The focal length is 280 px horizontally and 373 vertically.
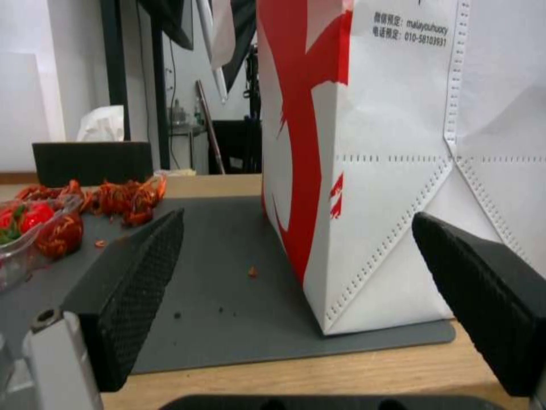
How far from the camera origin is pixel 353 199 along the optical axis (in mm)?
181

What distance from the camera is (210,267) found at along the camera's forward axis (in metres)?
0.296

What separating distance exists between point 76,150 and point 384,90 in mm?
706

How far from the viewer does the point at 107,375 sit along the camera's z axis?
75 millimetres

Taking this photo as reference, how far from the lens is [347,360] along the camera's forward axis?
18.5 centimetres

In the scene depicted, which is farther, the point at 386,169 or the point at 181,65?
the point at 181,65

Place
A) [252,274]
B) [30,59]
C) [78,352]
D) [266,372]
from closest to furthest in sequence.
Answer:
1. [78,352]
2. [266,372]
3. [252,274]
4. [30,59]

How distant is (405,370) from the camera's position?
17.8cm

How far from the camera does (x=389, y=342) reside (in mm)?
197

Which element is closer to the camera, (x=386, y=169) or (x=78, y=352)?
(x=78, y=352)

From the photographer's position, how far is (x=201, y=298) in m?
0.244

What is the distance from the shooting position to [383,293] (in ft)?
0.654

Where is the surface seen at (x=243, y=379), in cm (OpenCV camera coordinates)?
(-1.9, 7.9, 17.0)

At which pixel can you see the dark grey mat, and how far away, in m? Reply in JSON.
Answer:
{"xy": [239, 296], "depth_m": 0.246}

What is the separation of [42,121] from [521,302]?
90.6 cm

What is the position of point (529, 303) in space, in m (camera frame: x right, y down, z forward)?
(0.066, 0.019, 0.072)

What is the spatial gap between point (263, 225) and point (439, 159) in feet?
0.846

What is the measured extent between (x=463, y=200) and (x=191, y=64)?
2767 mm
